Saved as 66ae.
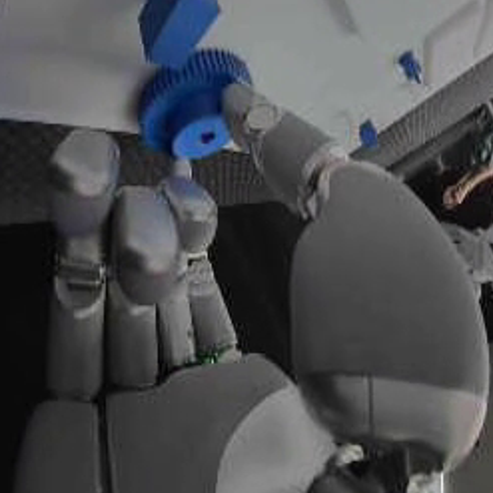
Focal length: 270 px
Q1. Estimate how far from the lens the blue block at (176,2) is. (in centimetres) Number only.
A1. 5.3

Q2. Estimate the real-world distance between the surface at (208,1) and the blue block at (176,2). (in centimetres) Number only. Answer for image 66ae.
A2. 0.8

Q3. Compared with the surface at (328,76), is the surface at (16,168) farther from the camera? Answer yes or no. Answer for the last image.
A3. No

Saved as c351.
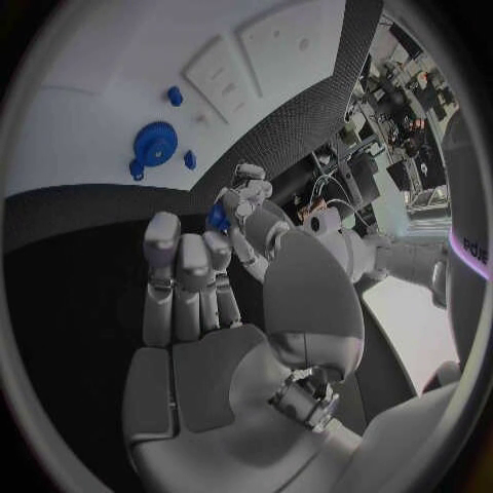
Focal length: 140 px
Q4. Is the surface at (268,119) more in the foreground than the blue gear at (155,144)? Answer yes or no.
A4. No

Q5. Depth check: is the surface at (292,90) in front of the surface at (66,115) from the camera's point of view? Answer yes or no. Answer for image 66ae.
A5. No

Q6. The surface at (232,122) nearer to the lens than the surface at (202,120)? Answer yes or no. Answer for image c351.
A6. No

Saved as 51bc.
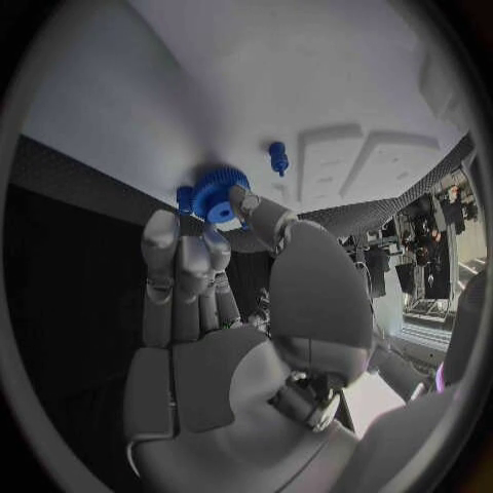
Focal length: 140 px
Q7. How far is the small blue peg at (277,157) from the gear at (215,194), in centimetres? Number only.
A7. 6.1

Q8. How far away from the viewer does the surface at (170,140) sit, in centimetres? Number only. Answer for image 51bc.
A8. 8.2

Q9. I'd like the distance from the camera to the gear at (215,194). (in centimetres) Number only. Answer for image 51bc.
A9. 12.3

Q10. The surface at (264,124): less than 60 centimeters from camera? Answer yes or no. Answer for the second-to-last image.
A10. Yes

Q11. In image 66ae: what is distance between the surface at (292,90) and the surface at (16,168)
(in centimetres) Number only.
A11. 17.5

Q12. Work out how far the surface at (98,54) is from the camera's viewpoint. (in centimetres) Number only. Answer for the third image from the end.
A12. 8.2

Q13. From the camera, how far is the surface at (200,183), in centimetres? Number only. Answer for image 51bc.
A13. 11.8

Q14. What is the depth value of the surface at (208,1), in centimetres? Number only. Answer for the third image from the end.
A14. 5.6

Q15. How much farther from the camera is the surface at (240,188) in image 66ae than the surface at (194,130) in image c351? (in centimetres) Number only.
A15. 14.0

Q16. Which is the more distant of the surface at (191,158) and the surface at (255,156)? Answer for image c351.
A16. surface at (255,156)

